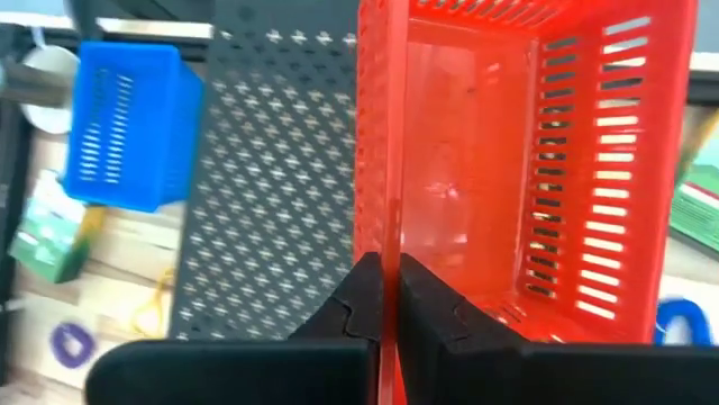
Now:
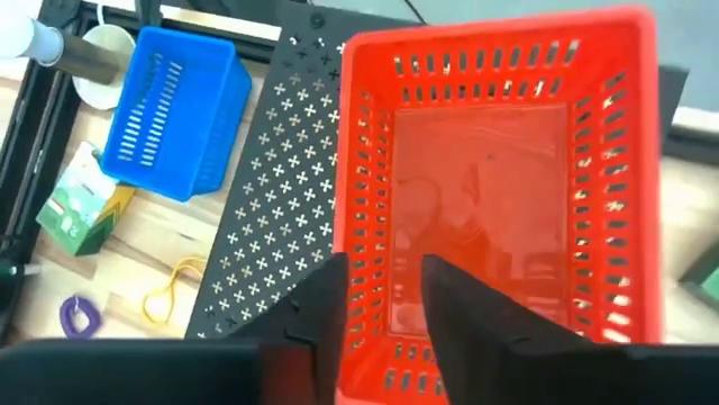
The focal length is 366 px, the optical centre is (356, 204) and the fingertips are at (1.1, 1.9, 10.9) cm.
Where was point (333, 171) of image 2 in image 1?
[282, 158]
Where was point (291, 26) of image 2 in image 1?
[224, 21]
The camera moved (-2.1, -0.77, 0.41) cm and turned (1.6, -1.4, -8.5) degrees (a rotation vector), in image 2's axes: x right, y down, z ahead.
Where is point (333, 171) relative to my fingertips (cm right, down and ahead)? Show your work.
Same point in image 1: (282, 158)
Lens distortion: small
Corrected for the turn = (282, 158) rotated by (-1.6, 1.4, 8.5) degrees = (298, 159)
Parallax in x = 298 − 333 = -35 px
Pixels from centre = 298 − 356 = -58 px
Depth = (focal length × move right − pixels from centre × move ahead) ÷ parallax = (366 × (-2.1) − (-58) × 0.41) ÷ (-35) = (-768.6 − (-23.78)) ÷ (-35) = -744.82 ÷ (-35) = 21.3 cm
Right of the camera = (x − centre x) × depth ÷ focal length = (333 − 356) × 21.3 ÷ 366 = -1.3 cm
Down from the camera = (y − centre y) × depth ÷ focal length = (171 − 204) × 21.3 ÷ 366 = -1.9 cm
From the fingertips = (right, down, depth) − fingertips = (-1.3, -1.9, 21.3) − (1.1, 1.9, 10.9) = (-2.4, -3.8, 10.4) cm
Would the fingertips close on that exact spot? no
